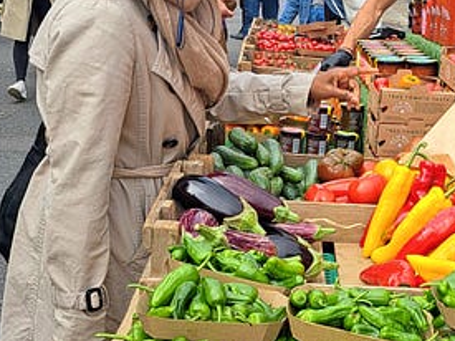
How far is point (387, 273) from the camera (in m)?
2.754
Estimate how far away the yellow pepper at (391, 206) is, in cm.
316.2
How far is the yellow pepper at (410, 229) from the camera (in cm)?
302.3
